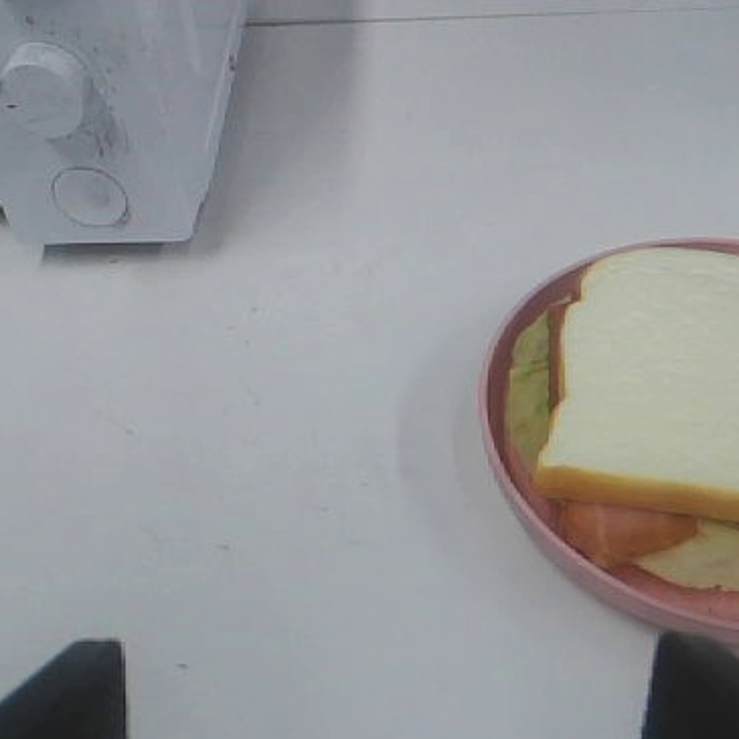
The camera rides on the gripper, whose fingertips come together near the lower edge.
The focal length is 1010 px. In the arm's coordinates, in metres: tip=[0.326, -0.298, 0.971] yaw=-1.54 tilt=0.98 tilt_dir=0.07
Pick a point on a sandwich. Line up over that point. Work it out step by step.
Sandwich: pixel (689, 440)
Where the gripper would land: below the image
Gap right in the image ≈ 0.110 m
Gap up in the image ≈ 0.179 m
Image right, in the arm's axes = (cos(yaw), sin(yaw)) = (cos(-1.54), sin(-1.54)) = (0.031, -1.000)
Image up, in the arm's axes = (-sin(yaw), cos(yaw)) = (1.000, 0.031)
Move = gap right × image right + gap up × image up = 0.110 × (0.031, -1.000) + 0.179 × (1.000, 0.031) = (0.182, -0.104) m
Goal = tip + move = (0.326, -0.298) + (0.182, -0.104) = (0.508, -0.402) m
Distance to move = √(0.182² + (-0.104)²) = 0.210 m
Lined up before the move (within 0.02 m)? 0.210 ≥ 0.02, so no
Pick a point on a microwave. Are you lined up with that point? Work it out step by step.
Microwave: pixel (71, 112)
Where the gripper would land: below the image
Gap right in the image ≈ -0.140 m
Gap up in the image ≈ 0.336 m
Image right, in the arm's axes = (cos(yaw), sin(yaw)) = (cos(-1.54), sin(-1.54)) = (0.031, -1.000)
Image up, in the arm's axes = (-sin(yaw), cos(yaw)) = (1.000, 0.031)
Move = gap right × image right + gap up × image up = -0.140 × (0.031, -1.000) + 0.336 × (1.000, 0.031) = (0.332, 0.150) m
Goal = tip + move = (0.326, -0.298) + (0.332, 0.150) = (0.658, -0.148) m
Distance to move = √(0.332² + 0.150²) = 0.364 m
Lined up (within 0.02 m)? 0.364 ≥ 0.02, so no
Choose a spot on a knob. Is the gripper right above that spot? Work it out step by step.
Knob: pixel (45, 81)
Where the gripper would land: below the image
Gap right in the image ≈ -0.147 m
Gap up in the image ≈ 0.338 m
Image right, in the arm's axes = (cos(yaw), sin(yaw)) = (cos(-1.54), sin(-1.54)) = (0.031, -1.000)
Image up, in the arm's axes = (-sin(yaw), cos(yaw)) = (1.000, 0.031)
Move = gap right × image right + gap up × image up = -0.147 × (0.031, -1.000) + 0.338 × (1.000, 0.031) = (0.333, 0.157) m
Goal = tip + move = (0.326, -0.298) + (0.333, 0.157) = (0.659, -0.141) m
Distance to move = √(0.333² + 0.157²) = 0.368 m
Lined up (within 0.02 m)? 0.368 ≥ 0.02, so no
